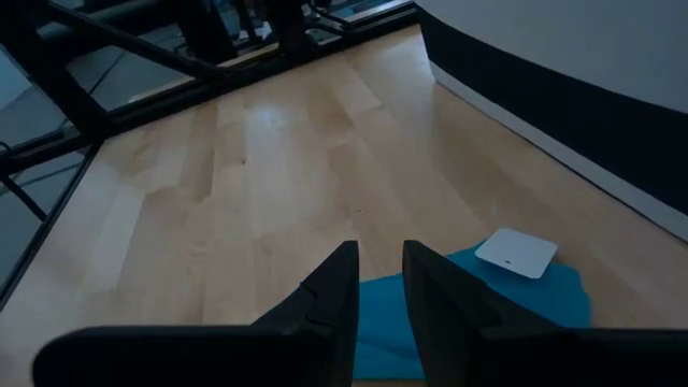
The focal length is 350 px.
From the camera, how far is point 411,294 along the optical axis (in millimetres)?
94

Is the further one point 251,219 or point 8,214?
point 8,214

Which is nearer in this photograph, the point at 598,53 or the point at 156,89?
the point at 598,53

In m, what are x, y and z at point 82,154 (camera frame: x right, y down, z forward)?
(-0.439, -0.067, 0.570)

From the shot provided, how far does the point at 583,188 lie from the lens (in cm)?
25.9

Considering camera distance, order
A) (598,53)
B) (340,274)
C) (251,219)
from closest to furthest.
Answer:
1. (340,274)
2. (598,53)
3. (251,219)

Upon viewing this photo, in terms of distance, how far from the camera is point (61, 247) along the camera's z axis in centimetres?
37.8

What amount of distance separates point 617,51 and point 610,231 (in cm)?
11.6

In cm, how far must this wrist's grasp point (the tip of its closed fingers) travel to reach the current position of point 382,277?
13.6

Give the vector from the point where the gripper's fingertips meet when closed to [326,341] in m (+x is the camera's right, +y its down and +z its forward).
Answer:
(-0.014, 0.003, -0.058)

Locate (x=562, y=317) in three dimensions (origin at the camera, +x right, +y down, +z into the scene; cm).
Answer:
(11.5, 6.5, 18.3)

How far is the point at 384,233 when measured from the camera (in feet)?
0.91

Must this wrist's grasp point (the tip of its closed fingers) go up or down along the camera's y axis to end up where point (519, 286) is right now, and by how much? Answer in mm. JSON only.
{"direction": "down", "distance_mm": 33}

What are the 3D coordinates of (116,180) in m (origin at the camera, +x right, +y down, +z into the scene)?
(-0.312, -0.020, 0.467)

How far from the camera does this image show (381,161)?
346mm

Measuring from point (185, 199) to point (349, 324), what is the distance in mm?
360

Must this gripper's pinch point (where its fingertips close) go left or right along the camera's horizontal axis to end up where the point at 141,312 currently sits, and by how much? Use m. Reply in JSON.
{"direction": "left", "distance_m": 0.178}

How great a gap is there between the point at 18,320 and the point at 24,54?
0.40 meters

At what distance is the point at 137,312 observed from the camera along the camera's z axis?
281mm

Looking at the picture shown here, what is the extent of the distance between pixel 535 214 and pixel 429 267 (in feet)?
0.68

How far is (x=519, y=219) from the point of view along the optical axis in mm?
253

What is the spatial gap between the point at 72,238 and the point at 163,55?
308 mm

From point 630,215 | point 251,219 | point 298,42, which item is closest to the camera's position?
point 630,215

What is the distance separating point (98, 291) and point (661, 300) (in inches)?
16.42

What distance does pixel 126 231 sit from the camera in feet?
1.22

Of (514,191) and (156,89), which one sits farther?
(156,89)

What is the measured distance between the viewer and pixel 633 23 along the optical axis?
0.16 m
